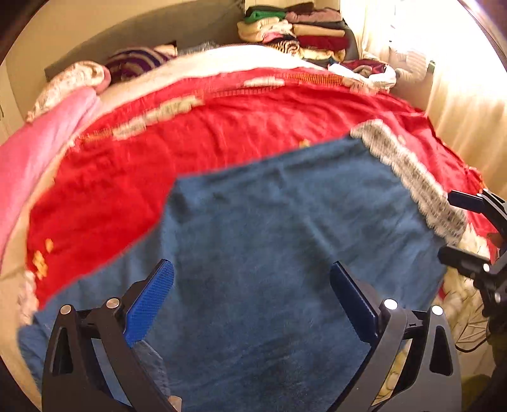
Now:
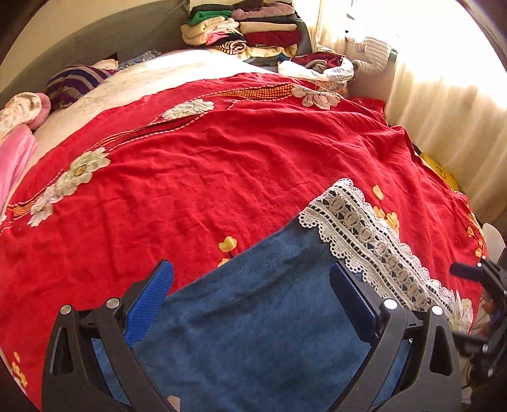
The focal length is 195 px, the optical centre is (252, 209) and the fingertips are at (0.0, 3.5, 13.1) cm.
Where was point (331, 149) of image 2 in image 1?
[370, 114]
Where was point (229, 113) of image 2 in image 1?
[297, 87]
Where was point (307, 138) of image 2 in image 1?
[354, 106]
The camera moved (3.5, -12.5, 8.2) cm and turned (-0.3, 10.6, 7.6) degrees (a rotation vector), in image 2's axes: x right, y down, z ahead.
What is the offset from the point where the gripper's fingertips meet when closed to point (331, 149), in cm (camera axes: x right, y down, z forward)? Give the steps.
Match in image 1: (370, 114)
Lens distortion: too large to triangulate
Depth by eye ≈ 23.4 cm
Right of the camera ≈ 10.5 cm
Down from the camera ≈ -7.9 cm
From the fingertips = (right, down, depth) - fingertips = (10.5, -7.9, 23.4) - (0.0, 3.5, 13.1) = (10.5, -11.4, 10.3) cm
Between the fingers? no
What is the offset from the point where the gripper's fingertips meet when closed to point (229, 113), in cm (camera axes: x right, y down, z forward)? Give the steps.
Match in image 1: (297, 87)
Lens distortion: too large to triangulate
Depth by eye ≈ 28.8 cm
Right of the camera ≈ -3.7 cm
Down from the camera ≈ -15.5 cm
From the fingertips = (right, down, depth) - fingertips = (-3.7, -15.5, 28.8) - (0.0, 3.5, 13.1) = (-3.7, -19.0, 15.7) cm
Between the fingers? no
